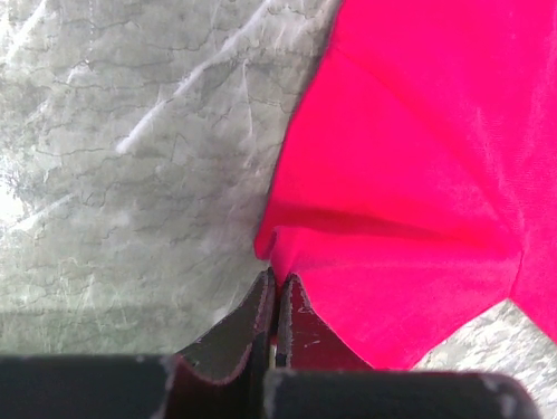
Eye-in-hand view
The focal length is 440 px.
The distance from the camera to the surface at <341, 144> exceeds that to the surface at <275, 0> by 29 millimeters.
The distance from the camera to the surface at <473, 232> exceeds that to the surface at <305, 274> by 33 millimeters.
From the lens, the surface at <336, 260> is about 208 millimeters away.
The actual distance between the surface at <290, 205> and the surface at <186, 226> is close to 46 millimeters.
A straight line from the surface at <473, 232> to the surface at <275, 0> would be 161 millimeters long.
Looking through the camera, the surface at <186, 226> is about 182 millimeters away.
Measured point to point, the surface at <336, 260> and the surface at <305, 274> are 17 millimeters apart.
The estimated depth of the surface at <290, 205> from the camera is 195 millimeters.
